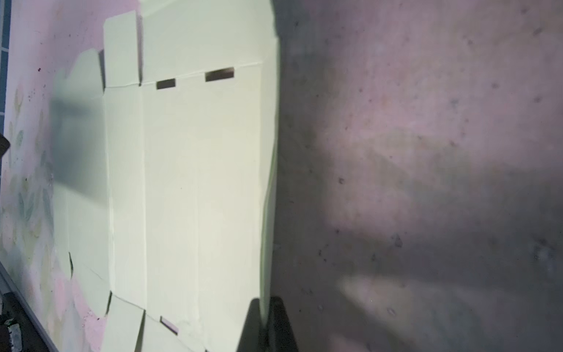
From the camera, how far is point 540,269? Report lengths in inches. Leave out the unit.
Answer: 3
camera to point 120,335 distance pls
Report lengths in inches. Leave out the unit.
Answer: 7
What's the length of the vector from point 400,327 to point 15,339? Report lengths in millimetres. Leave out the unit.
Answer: 466
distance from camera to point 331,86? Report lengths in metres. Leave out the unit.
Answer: 0.11
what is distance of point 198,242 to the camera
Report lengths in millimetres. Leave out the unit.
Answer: 136
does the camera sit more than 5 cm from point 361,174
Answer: Yes.
